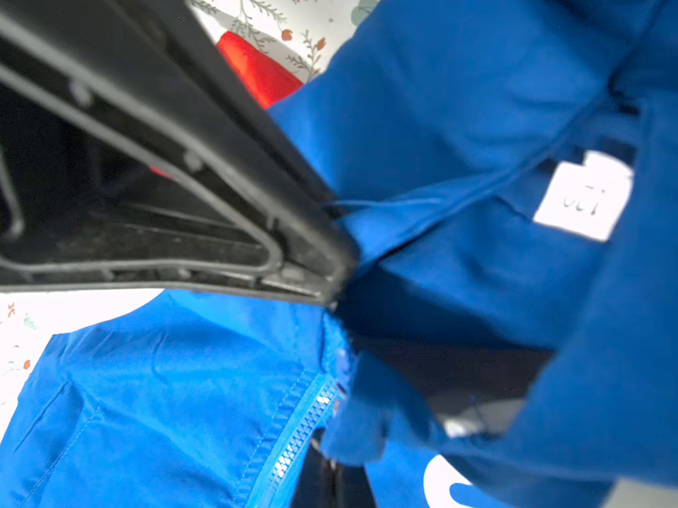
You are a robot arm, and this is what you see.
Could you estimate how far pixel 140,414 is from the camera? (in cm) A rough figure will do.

19 centimetres

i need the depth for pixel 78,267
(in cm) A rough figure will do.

6 centimetres

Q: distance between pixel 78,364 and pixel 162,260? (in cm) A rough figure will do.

19 centimetres

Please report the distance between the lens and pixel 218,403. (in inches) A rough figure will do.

7 inches

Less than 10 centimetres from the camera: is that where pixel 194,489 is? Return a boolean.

false

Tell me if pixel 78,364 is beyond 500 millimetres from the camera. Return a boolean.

false

